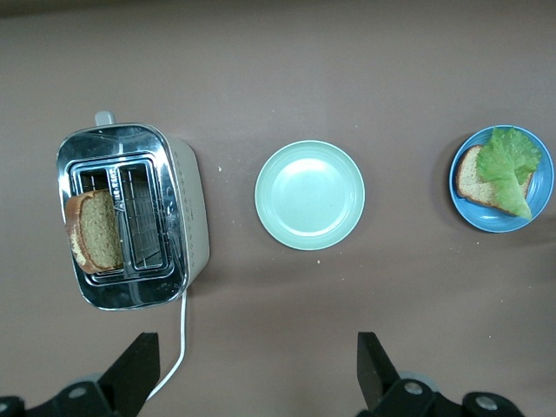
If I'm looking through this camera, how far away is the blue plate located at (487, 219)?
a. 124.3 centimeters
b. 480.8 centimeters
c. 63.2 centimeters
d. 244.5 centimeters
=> c
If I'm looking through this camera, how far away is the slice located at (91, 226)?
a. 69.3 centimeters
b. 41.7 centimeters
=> b
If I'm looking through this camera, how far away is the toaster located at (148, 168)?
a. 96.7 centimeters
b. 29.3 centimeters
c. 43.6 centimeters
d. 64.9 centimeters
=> c
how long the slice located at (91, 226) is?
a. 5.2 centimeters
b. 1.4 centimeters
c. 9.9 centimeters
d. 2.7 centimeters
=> c
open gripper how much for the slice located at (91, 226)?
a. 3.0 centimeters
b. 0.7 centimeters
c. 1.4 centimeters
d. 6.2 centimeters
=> d
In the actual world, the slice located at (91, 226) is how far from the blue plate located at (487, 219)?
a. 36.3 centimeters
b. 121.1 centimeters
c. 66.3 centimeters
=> c
